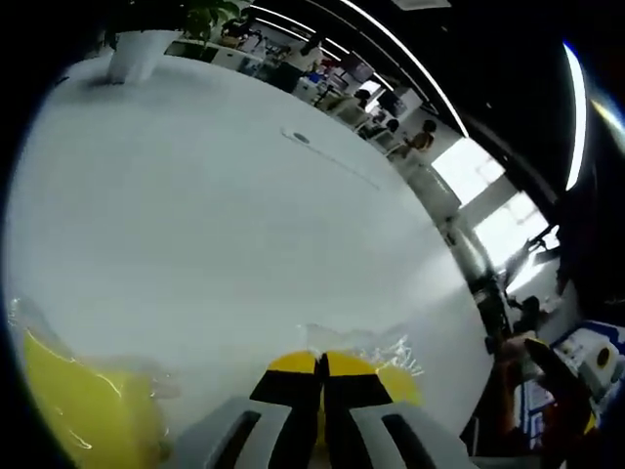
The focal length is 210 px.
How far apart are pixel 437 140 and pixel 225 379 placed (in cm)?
627.5

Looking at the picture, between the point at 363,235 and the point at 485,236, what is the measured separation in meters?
4.61

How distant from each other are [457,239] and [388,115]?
250.2 centimetres

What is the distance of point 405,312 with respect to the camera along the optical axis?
250 mm

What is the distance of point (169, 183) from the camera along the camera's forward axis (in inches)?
5.34

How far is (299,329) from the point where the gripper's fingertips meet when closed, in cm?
2.6

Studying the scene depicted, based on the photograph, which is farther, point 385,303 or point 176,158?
point 385,303

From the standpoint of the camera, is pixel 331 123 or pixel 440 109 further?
pixel 440 109

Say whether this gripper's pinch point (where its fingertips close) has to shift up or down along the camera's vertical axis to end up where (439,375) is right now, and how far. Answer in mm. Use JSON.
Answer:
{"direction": "down", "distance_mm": 116}

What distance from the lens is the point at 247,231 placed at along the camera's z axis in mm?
166

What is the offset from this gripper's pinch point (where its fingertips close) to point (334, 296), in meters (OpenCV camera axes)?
(0.013, -0.014, 0.063)

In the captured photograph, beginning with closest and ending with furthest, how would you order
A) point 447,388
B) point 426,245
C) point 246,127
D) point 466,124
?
point 447,388 < point 246,127 < point 426,245 < point 466,124

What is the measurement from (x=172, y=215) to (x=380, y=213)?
35.7 centimetres

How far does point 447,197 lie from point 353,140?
54.8 cm

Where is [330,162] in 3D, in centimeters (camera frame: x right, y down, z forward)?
(1.5, -19.0, 38.8)

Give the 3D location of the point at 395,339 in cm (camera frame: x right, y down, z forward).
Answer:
(8.0, 9.1, 20.6)

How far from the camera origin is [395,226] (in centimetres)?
41.1

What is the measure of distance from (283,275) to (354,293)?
0.08 metres

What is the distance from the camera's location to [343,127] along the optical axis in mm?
813

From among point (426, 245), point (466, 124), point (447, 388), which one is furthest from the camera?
point (466, 124)

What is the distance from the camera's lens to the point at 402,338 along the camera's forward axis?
8.46 inches

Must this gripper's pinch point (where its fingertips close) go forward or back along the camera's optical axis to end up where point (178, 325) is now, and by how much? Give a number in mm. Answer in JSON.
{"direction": "back", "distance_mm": 31}

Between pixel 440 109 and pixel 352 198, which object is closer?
pixel 352 198

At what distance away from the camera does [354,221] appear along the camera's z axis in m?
0.30

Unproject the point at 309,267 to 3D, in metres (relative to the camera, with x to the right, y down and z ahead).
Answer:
(-0.013, 0.010, 0.189)

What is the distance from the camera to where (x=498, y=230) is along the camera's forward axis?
316.1cm

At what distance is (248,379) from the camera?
0.335ft
